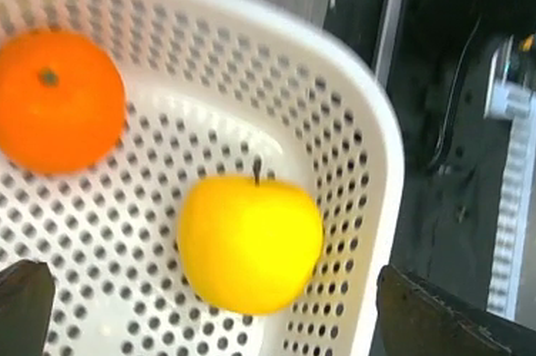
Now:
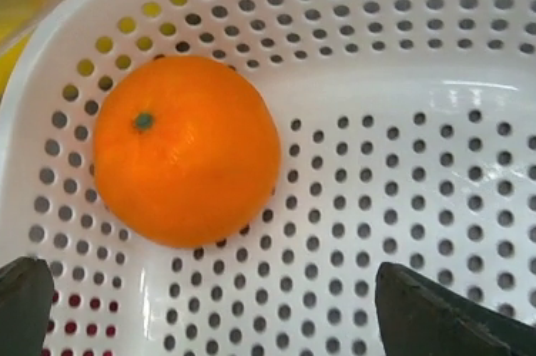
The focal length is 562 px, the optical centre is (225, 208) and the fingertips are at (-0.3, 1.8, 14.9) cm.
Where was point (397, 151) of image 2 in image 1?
[192, 153]
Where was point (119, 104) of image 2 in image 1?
[27, 55]
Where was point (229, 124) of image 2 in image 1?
[105, 102]
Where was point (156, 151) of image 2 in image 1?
[52, 103]
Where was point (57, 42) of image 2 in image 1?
out of view
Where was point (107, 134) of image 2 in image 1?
[13, 74]
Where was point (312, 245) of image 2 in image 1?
[119, 197]
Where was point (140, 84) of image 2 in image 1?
[49, 46]
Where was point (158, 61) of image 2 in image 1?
[56, 29]
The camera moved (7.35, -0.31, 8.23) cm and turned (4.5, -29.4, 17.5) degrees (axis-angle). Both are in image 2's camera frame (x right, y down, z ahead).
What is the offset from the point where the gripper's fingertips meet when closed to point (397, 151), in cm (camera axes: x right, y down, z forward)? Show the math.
Match in image 1: (192, 153)
Lens distortion: small
Corrected for the turn = (192, 153) rotated by (-4.5, 29.4, -17.5) degrees = (484, 160)
Disparity in x = 484 - 397 = 87 px
Pixels from centre = 484 - 225 = 259 px
Depth = (focal length * move right - pixels from centre * move ahead) / disparity = (562 * 7.35 - 259 * 8.23) / 87 = (4130.7 - 2131.57) / 87 = 1999.13 / 87 = 23.0 cm
Right of the camera = (x - centre x) * depth / focal length = (397 - 225) * 23.0 / 562 = 7.0 cm
Down from the camera = (y - centre y) * depth / focal length = (151 - 208) * 23.0 / 562 = -2.3 cm
Offset = (right, down, depth) - fingertips = (7.0, -2.3, 23.0) - (-0.3, 1.8, 14.9) = (7.3, -4.1, 8.1) cm
Between the fingers? no
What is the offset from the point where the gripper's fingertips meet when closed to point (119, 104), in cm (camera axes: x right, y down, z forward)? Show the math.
Match in image 1: (27, 55)
Lens distortion: small
Corrected for the turn = (27, 55) rotated by (-4.5, 29.4, -17.5) degrees = (293, 128)
Disparity in x = 293 - 119 = 174 px
Pixels from centre = 293 - 225 = 68 px
Depth = (focal length * move right - pixels from centre * move ahead) / disparity = (562 * 7.35 - 68 * 8.23) / 174 = (4130.7 - 559.64) / 174 = 3571.06 / 174 = 20.5 cm
Right of the camera = (x - centre x) * depth / focal length = (119 - 225) * 20.5 / 562 = -3.9 cm
Down from the camera = (y - centre y) * depth / focal length = (104 - 208) * 20.5 / 562 = -3.8 cm
Offset = (right, down, depth) - fingertips = (-3.9, -3.8, 20.5) - (-0.3, 1.8, 14.9) = (-3.6, -5.6, 5.6) cm
Between the fingers? no
